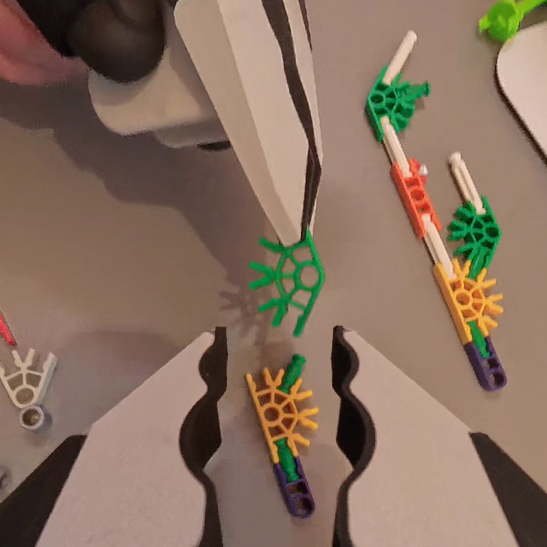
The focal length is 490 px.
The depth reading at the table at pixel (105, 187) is 234 millimeters.
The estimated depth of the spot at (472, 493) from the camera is 74 millimeters.
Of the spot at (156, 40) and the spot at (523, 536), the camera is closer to the spot at (523, 536).
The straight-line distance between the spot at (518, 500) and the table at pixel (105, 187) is 209 millimeters.
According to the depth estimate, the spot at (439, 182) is 254 millimeters from the camera.
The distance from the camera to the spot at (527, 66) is 285 millimeters.
